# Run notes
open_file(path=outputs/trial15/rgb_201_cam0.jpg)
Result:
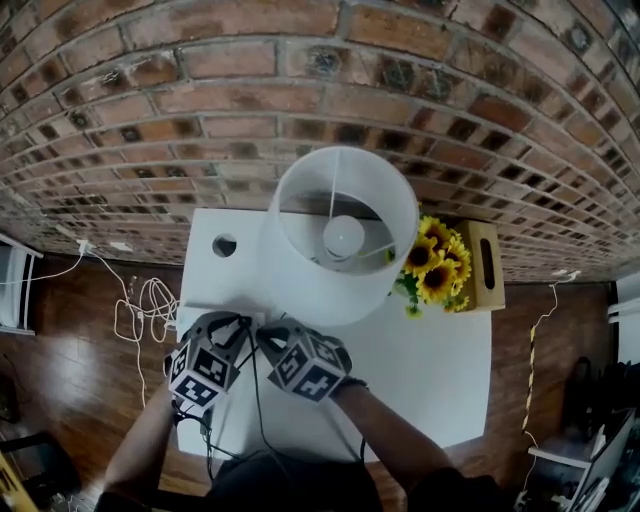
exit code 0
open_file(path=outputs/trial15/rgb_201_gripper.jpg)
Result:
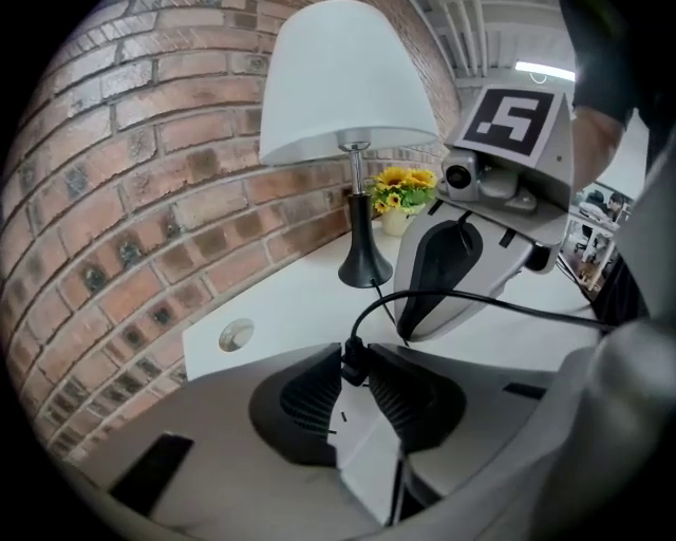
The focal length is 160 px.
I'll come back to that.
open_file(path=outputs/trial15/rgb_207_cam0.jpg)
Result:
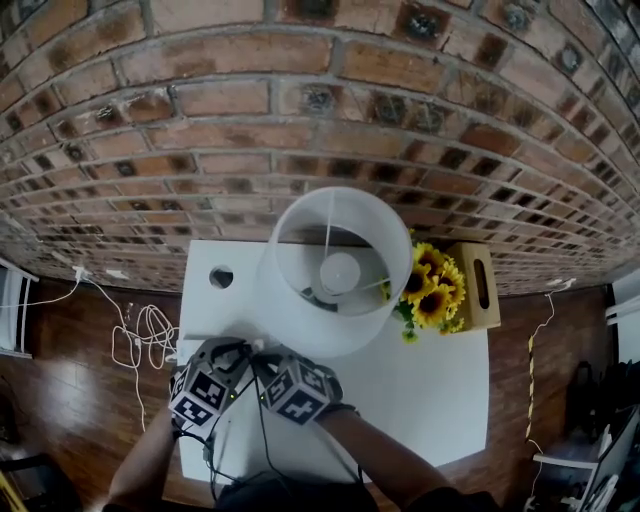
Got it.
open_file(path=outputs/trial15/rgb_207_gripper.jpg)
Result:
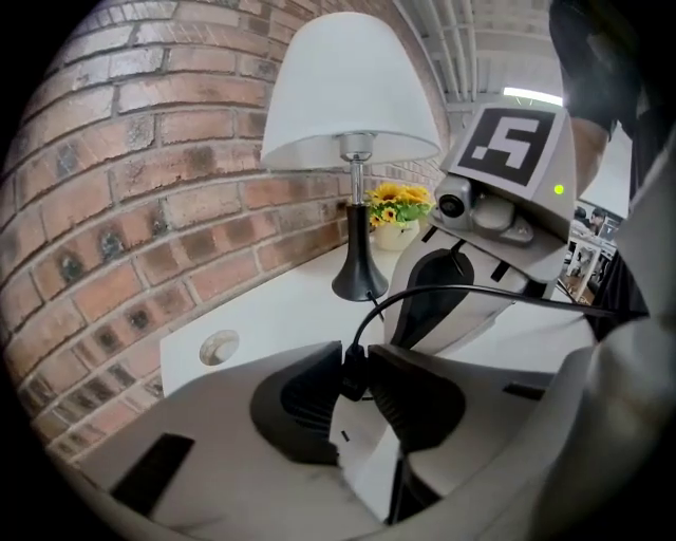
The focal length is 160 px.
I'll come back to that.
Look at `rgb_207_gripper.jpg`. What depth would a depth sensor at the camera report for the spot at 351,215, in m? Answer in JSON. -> {"estimate_m": 0.210}
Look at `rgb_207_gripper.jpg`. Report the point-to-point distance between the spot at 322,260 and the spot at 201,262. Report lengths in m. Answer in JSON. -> {"estimate_m": 0.239}
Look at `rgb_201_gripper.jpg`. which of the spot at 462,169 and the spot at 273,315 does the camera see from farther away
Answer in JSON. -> {"estimate": "spot at 273,315"}
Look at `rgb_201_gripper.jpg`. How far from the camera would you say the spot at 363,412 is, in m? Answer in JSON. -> {"estimate_m": 0.106}
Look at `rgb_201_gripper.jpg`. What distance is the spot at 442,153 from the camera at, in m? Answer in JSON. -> {"estimate_m": 1.099}
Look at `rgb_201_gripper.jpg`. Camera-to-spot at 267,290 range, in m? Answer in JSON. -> {"estimate_m": 0.261}
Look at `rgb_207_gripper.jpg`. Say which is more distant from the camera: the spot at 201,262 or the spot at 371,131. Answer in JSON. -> {"estimate": "spot at 201,262"}
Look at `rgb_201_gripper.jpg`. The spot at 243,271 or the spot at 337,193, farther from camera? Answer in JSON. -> {"estimate": "spot at 337,193"}
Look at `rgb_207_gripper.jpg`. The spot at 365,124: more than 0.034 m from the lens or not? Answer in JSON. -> {"estimate": true}
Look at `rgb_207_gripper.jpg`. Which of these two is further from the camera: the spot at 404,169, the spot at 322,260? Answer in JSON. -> {"estimate": "spot at 404,169"}
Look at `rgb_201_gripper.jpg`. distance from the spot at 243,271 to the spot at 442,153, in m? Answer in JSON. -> {"estimate_m": 1.631}
